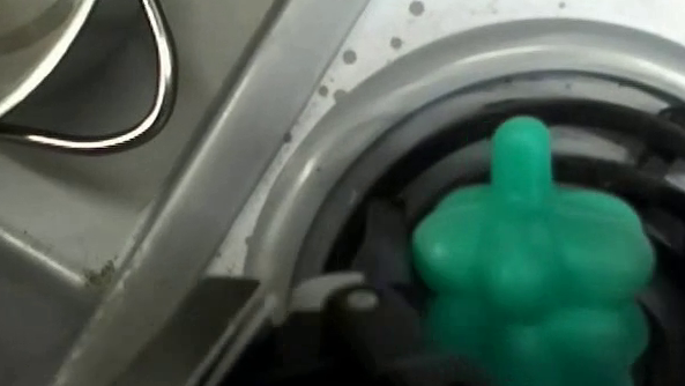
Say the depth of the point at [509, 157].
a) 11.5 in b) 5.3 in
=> b)
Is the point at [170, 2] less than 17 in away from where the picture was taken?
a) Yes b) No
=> a)
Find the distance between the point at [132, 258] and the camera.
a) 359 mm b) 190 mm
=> b)
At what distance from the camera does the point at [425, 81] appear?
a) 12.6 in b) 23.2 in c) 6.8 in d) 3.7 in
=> c)
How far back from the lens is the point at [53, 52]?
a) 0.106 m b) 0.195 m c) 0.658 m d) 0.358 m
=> b)
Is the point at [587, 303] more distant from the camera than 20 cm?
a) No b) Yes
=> a)
